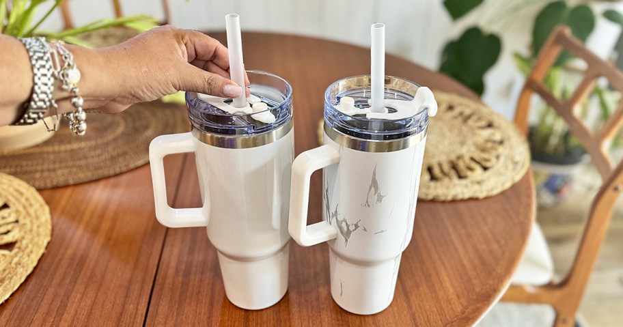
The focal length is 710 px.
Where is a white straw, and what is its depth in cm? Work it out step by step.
Location: (236, 56)
Endpoints: (231, 13), (241, 107)
Size in pixels = sqrt((241 - 231)^2 + (107 - 13)^2) = 95 px
Actual size: about 8.1 cm
Distance from the camera = focal length * actual size / size in pixels = 710 * 8.1 / 95 = 60.5 cm
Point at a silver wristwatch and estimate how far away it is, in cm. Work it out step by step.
Location: (39, 80)
Endpoints: (35, 122), (41, 37)
Size in pixels = sqrt((41 - 35)^2 + (122 - 37)^2) = 85 px
Actual size: about 7.1 cm
Distance from the camera = focal length * actual size / size in pixels = 710 * 7.1 / 85 = 59.3 cm
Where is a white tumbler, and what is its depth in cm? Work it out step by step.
Location: (363, 192)
Endpoints: (354, 311), (369, 76)
Size in pixels = sqrt((369 - 354)^2 + (311 - 76)^2) = 235 px
Actual size: about 21.0 cm
Distance from the camera = focal length * actual size / size in pixels = 710 * 21.0 / 235 = 63.4 cm
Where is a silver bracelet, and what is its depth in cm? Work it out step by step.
Location: (72, 88)
Endpoints: (61, 41), (81, 134)
Size in pixels = sqrt((81 - 61)^2 + (134 - 41)^2) = 95 px
Actual size: about 8.2 cm
Distance from the camera = focal length * actual size / size in pixels = 710 * 8.2 / 95 = 61.3 cm
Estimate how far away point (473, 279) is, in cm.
76.3
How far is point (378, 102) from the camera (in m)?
0.623
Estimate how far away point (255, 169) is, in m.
0.626
